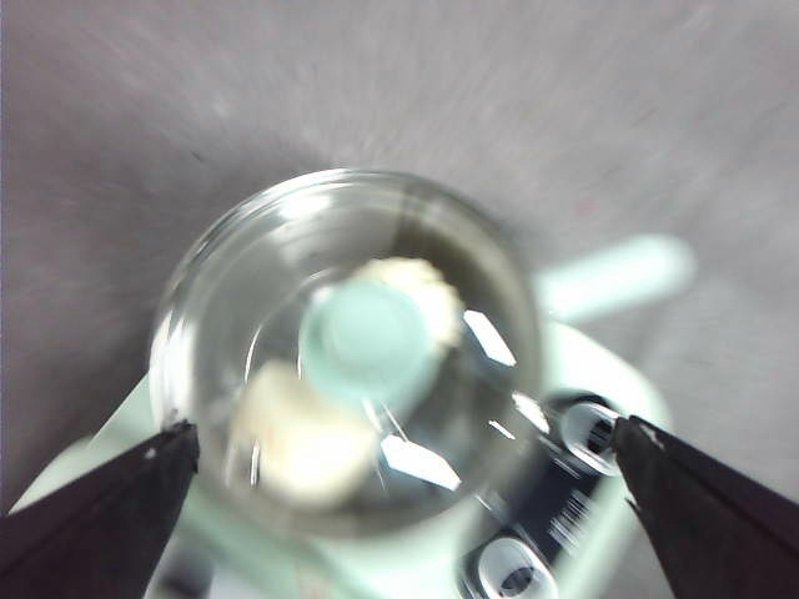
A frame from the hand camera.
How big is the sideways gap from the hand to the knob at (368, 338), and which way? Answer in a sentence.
The left-right offset of the knob at (368, 338) with respect to the end effector is 14 mm to the left.
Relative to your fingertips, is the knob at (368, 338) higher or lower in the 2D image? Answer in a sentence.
The knob at (368, 338) is higher in the 2D image.
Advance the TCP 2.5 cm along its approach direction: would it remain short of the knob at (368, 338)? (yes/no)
yes
